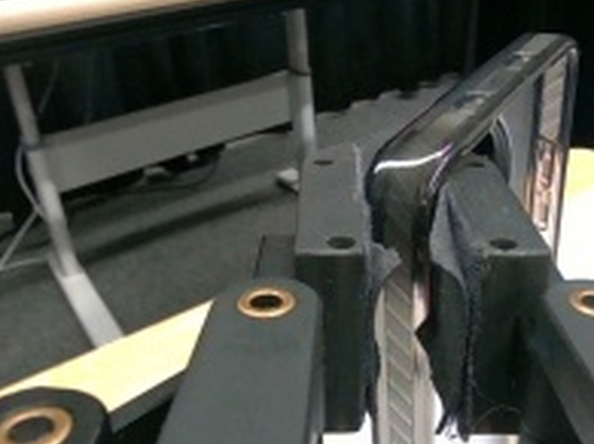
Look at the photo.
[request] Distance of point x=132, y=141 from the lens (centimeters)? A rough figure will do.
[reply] 177cm from the camera.
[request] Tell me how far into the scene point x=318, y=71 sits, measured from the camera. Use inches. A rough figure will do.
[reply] Somewhere near 97in.
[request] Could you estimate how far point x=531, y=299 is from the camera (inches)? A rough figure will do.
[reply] Point x=531, y=299 sits about 3in away.
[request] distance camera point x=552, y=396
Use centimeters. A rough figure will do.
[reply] 7cm or so.
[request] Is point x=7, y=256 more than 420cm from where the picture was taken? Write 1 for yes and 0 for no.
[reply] 0
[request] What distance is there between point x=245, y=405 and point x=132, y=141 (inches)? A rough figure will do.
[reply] 70in or so.
